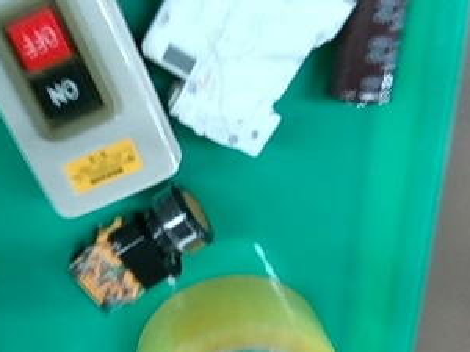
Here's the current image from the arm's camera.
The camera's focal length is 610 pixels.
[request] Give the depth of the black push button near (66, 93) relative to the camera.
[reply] 23.2 cm
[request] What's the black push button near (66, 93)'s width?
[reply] 2.2 cm
